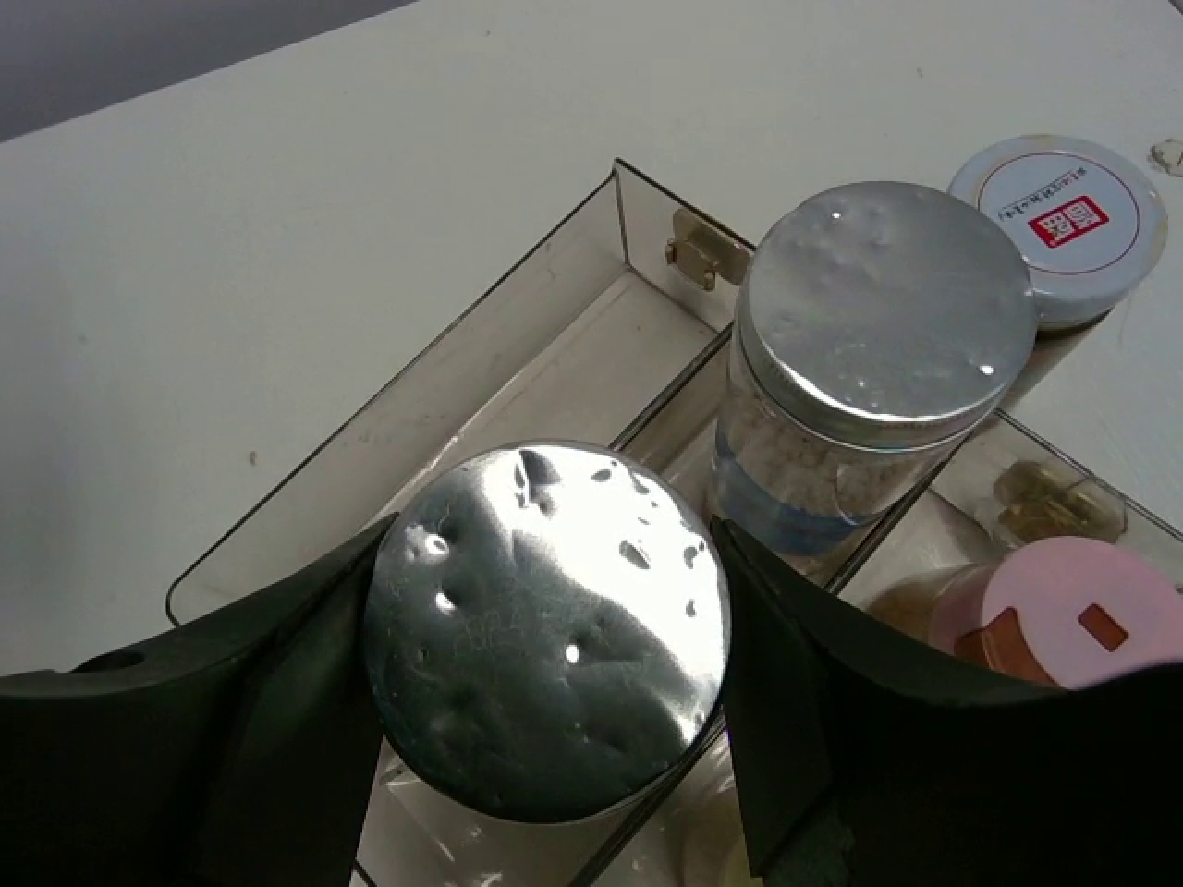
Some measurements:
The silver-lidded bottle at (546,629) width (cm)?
5.2 cm
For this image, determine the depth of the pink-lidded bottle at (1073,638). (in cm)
15.4 cm
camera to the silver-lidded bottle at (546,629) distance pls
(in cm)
10.0 cm
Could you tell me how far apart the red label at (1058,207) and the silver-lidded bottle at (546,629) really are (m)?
0.207 m
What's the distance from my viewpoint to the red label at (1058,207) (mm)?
212 mm
